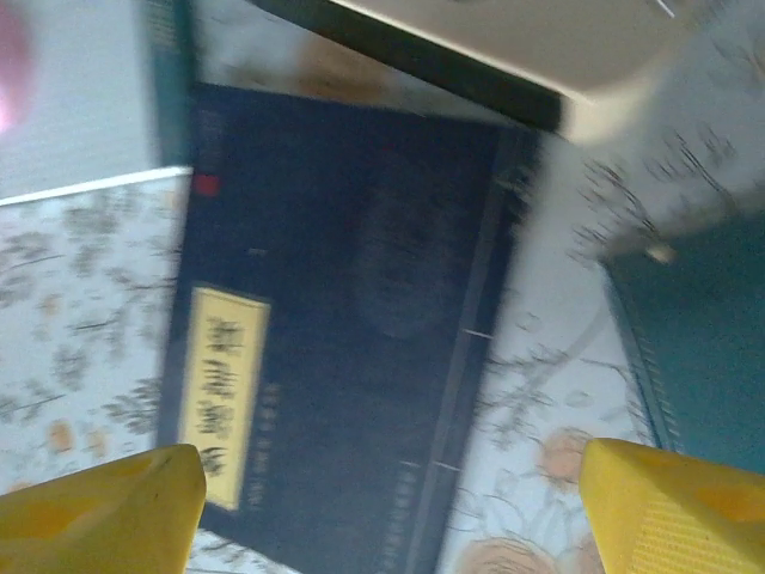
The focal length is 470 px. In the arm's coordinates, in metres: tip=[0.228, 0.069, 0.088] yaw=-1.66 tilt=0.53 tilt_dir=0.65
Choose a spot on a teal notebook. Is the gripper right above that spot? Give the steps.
Teal notebook: at (705, 335)
Spot straight below the gripper: (466, 377)
Gap right in the picture ≈ 0.068 m
Gap up in the picture ≈ 0.019 m
Picture right, in the arm's axes = (cos(yaw), sin(yaw)) = (cos(-1.66), sin(-1.66)) = (-0.089, -0.996)
Picture up, in the arm's axes = (-sin(yaw), cos(yaw)) = (0.996, -0.089)
Move = gap right × picture right + gap up × picture up = 0.068 × (-0.089, -0.996) + 0.019 × (0.996, -0.089) = (0.013, -0.069) m
Goal = tip + move = (0.228, 0.069) + (0.013, -0.069) = (0.241, 0.000) m
Length of the move = √(0.013² + (-0.069)²) = 0.070 m
Lined up (within 0.02 m)? 0.070 ≥ 0.02, so no
